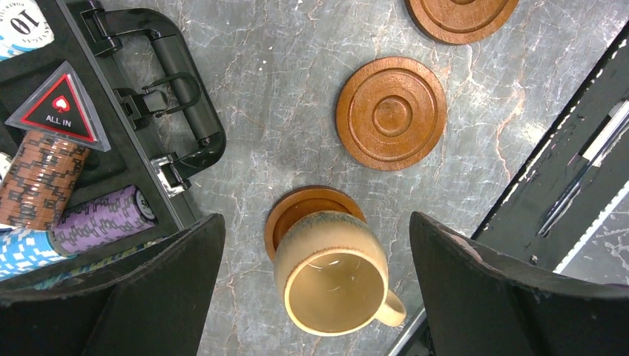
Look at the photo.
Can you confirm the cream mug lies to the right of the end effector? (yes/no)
Yes

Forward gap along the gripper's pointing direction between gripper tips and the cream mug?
Roughly 2.7 centimetres.

